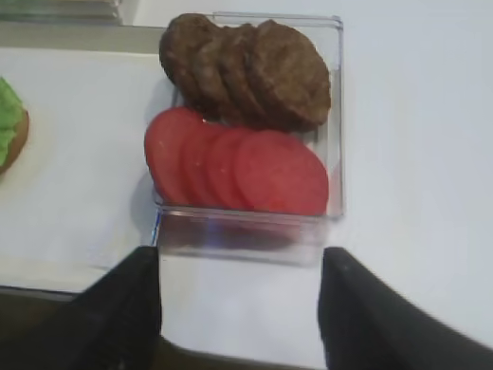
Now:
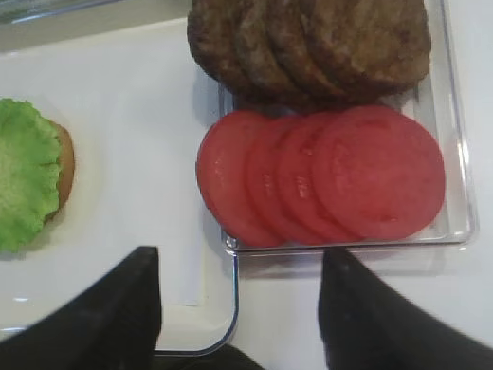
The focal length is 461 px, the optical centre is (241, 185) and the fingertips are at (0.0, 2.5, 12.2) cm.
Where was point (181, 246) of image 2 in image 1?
[107, 218]
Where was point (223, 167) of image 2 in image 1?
[166, 140]
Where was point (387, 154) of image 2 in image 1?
[289, 167]
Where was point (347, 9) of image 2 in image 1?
[277, 58]
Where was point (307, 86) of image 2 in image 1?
[240, 101]
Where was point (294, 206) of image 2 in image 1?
[216, 184]
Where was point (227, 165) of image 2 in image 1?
[169, 140]
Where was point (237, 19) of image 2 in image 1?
[198, 47]
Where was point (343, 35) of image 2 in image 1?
[272, 72]
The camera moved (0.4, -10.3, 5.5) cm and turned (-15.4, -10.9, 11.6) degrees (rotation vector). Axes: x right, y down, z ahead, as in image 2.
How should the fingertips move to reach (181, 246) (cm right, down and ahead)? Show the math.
In image 1: (107, 218)
Lens distortion: small
Corrected for the turn = (107, 218) rotated by (15.4, 10.9, -11.6) degrees = (194, 111)
Parallax in y = 111 − 246 = -135 px
Pixels from centre = 111 − 185 = -74 px
Depth = (focal length × move down − pixels from centre × move ahead) ÷ parallax = (461 × (-10.3) − (-74) × 5.5) ÷ (-135) = (-4748.3 − (-407)) ÷ (-135) = -4341.3 ÷ (-135) = 32.2 cm
Right of the camera = (x − centre x) × depth ÷ focal length = (181 − 241) × 32.2 ÷ 461 = -4.2 cm
Down from the camera = (y − centre y) × depth ÷ focal length = (246 − 185) × 32.2 ÷ 461 = 4.3 cm
Offset = (right, down, depth) − fingertips = (-4.2, 4.3, 32.2) − (0.0, 2.5, 12.2) = (-4.2, 1.8, 20.0) cm
Would closing now pinch that exact spot? no
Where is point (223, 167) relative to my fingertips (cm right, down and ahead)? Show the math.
In image 1: (166, 140)
Lens distortion: small
Corrected for the turn = (166, 140) rotated by (15.4, 10.9, -11.6) degrees = (232, 19)
Parallax in y = 19 − 167 = -148 px
Pixels from centre = 19 − 185 = -166 px
Depth = (focal length × move down − pixels from centre × move ahead) ÷ parallax = (461 × (-10.3) − (-166) × 5.5) ÷ (-148) = (-4748.3 − (-913)) ÷ (-148) = -3835.3 ÷ (-148) = 25.9 cm
Right of the camera = (x − centre x) × depth ÷ focal length = (223 − 241) × 25.9 ÷ 461 = -1.0 cm
Down from the camera = (y − centre y) × depth ÷ focal length = (167 − 185) × 25.9 ÷ 461 = -1.0 cm
Offset = (right, down, depth) − fingertips = (-1.0, -1.0, 25.9) − (0.0, 2.5, 12.2) = (-1.0, -3.5, 13.7) cm
Would closing now pinch that exact spot? no
